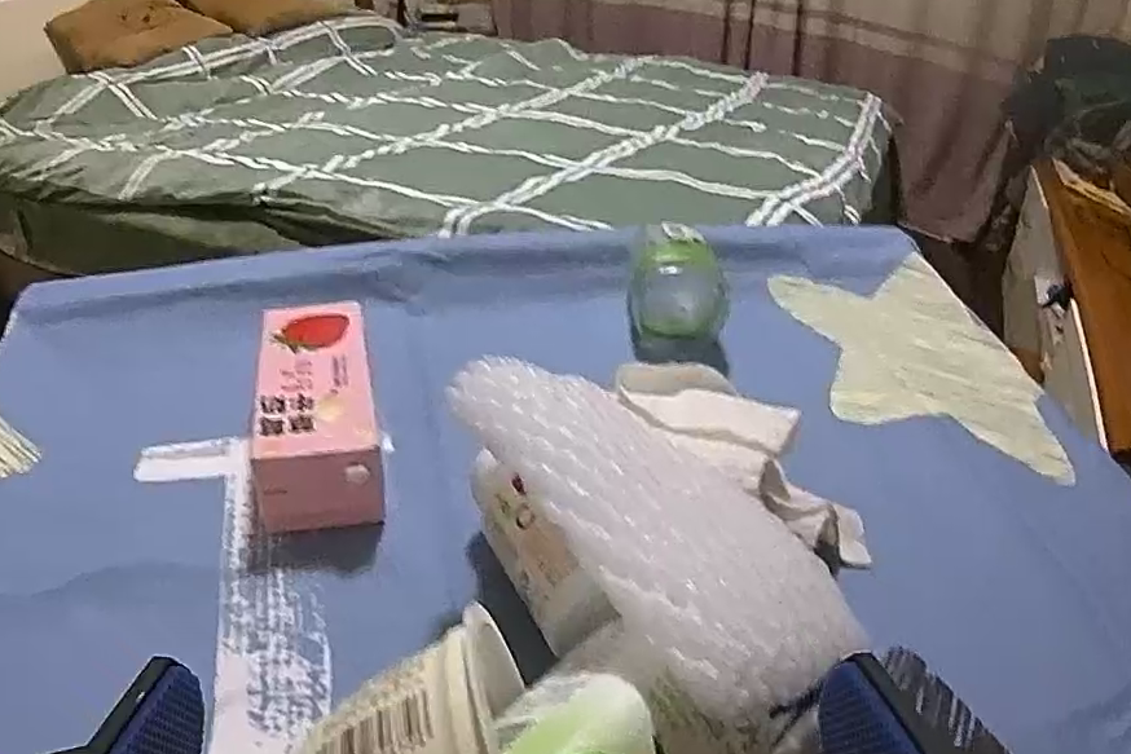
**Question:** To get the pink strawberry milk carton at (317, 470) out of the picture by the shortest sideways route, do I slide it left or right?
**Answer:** Left

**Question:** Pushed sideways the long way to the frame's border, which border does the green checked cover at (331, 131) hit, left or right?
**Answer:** Right

